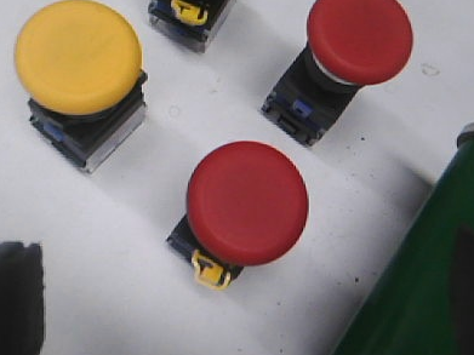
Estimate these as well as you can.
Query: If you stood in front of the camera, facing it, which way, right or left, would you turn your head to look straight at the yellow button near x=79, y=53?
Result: right
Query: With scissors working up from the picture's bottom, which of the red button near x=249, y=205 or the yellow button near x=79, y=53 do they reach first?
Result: the red button
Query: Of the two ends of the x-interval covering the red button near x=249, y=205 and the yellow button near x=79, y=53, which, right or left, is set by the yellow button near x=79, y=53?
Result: left
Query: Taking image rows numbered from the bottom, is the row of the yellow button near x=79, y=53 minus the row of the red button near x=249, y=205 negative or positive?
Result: positive
